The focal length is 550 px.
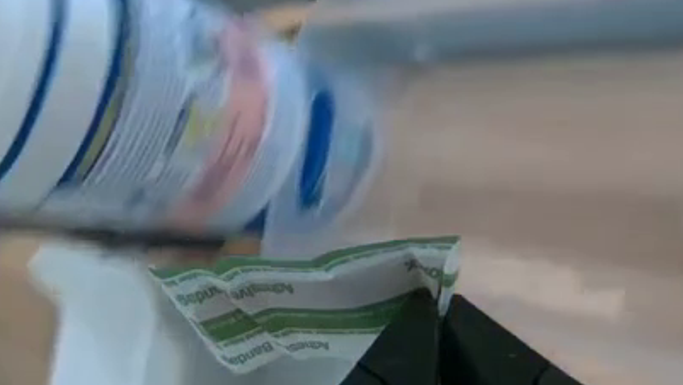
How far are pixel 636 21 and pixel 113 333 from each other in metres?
0.388

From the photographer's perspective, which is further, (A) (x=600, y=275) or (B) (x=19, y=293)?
(B) (x=19, y=293)

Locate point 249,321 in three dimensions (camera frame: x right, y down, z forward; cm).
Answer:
(-2.5, 3.5, 15.2)

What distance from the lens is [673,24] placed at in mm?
218

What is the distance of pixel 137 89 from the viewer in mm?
198

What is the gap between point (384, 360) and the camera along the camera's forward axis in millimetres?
74

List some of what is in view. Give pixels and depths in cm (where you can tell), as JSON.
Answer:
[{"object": "green-and-white strip", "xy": [304, 309], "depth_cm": 14.4}, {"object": "clear tray", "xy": [653, 169]}]

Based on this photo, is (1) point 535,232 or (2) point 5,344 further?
(2) point 5,344

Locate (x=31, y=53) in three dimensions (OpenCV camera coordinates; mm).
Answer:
(-91, -41, 173)

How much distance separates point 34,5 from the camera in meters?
0.172

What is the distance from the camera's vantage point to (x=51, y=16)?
17.5 cm

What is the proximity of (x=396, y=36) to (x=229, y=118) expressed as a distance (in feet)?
0.337

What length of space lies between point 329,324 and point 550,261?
142 mm

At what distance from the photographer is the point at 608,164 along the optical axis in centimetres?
23.6

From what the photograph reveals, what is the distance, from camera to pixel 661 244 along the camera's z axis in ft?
0.715

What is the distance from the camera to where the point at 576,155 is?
24.5cm

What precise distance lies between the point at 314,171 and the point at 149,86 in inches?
3.56

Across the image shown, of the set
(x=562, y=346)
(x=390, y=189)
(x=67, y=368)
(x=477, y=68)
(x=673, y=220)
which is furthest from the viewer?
(x=67, y=368)
